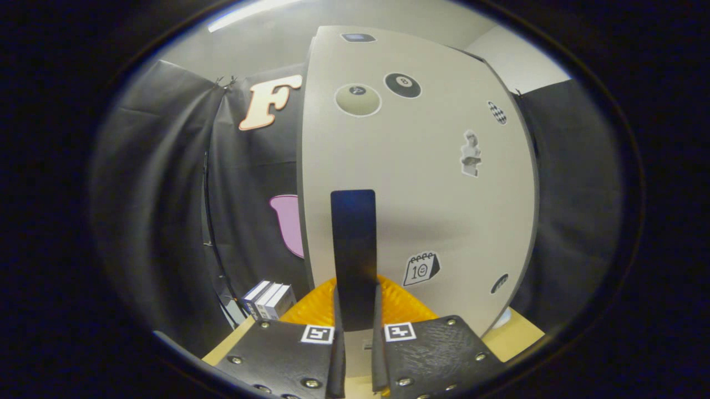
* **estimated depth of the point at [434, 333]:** 5.8 cm.
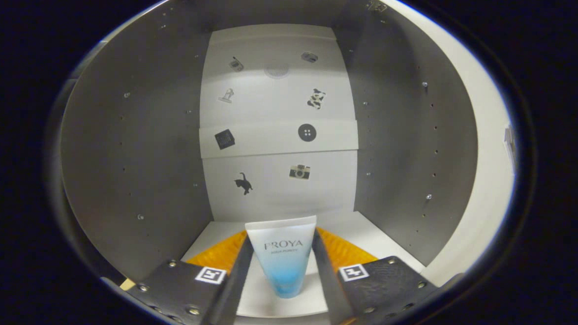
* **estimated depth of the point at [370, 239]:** 22.4 cm.
